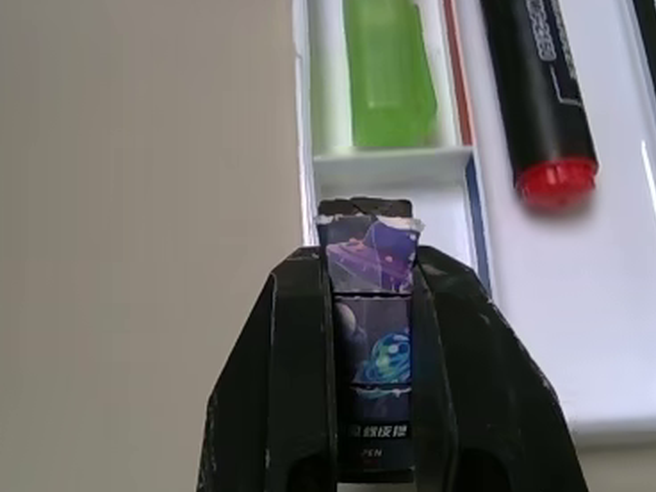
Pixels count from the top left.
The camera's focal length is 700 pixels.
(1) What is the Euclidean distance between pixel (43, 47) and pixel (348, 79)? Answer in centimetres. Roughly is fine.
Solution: 8 centimetres
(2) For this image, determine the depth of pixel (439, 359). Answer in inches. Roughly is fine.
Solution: 4 inches
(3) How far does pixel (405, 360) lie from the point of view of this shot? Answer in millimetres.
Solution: 109 millimetres
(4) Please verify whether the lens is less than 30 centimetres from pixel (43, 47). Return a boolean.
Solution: true
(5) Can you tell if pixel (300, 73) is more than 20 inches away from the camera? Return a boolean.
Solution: false
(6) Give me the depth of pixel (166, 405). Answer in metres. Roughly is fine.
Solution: 0.15 metres
